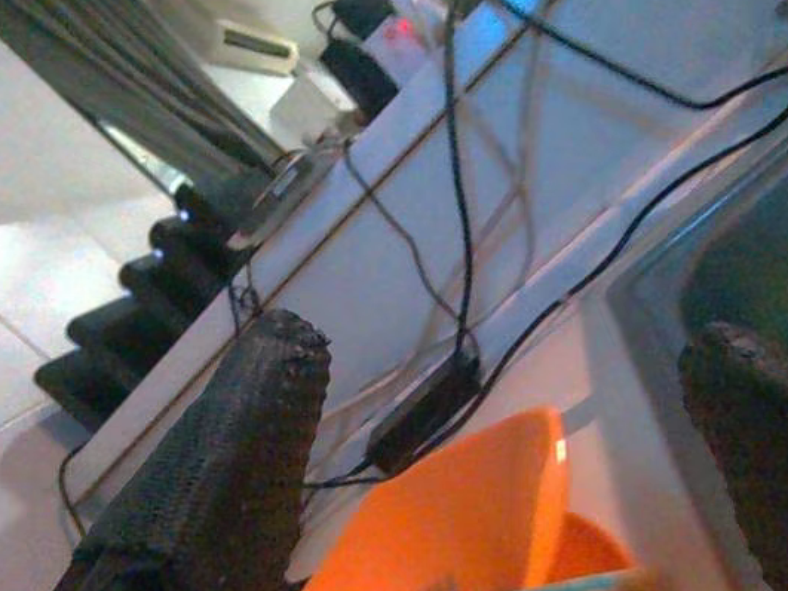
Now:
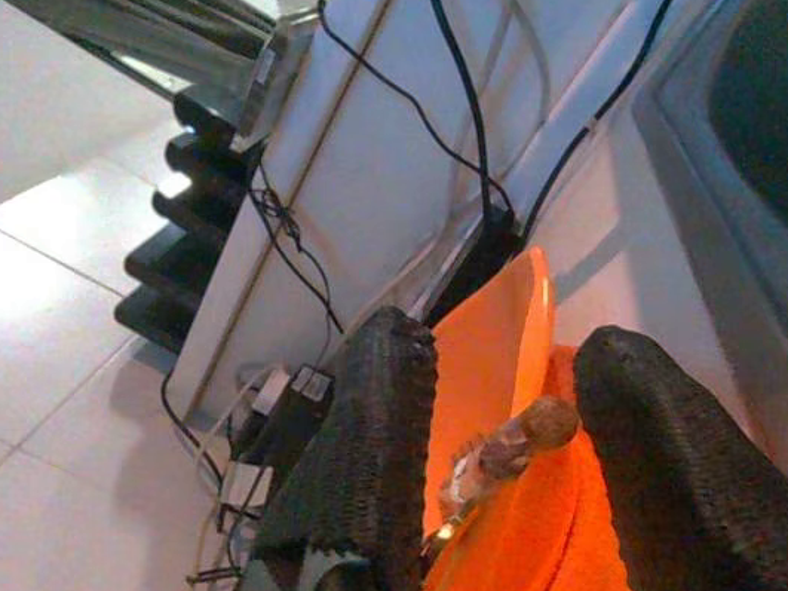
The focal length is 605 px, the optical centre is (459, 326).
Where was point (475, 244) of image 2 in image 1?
[438, 383]
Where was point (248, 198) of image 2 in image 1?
[225, 291]
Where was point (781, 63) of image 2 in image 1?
[737, 286]
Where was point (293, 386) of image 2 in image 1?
hidden
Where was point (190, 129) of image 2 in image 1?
[184, 215]
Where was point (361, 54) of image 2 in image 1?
[371, 189]
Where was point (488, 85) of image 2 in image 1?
[483, 243]
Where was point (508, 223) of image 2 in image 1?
[472, 370]
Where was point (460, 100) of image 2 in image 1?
[455, 250]
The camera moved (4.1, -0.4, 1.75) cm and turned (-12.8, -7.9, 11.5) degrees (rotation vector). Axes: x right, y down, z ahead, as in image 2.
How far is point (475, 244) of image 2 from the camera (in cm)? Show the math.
Match in image 1: (438, 383)
Lens distortion: small
Without the rotation = (438, 383) rotated by (12.8, 7.9, -11.5) degrees = (520, 242)
Parallax in x = 520 - 475 = 45 px
Pixels from centre = 520 - 459 = 61 px
Depth = (focal length * move right - pixels from centre * move ahead) / parallax = (605 * 4.1 - 61 * 1.75) / 45 = (2480.5 - 106.75) / 45 = 2373.75 / 45 = 52.8 cm
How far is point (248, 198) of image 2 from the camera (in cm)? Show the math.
Match in image 1: (225, 291)
Lens distortion: small
Without the rotation = (225, 291) rotated by (12.8, 7.9, -11.5) degrees = (295, 196)
Parallax in x = 295 - 248 = 47 px
Pixels from centre = 295 - 459 = -164 px
Depth = (focal length * move right - pixels from centre * move ahead) / parallax = (605 * 4.1 - (-164) * 1.75) / 47 = (2480.5 - (-287)) / 47 = 2767.5 / 47 = 58.9 cm
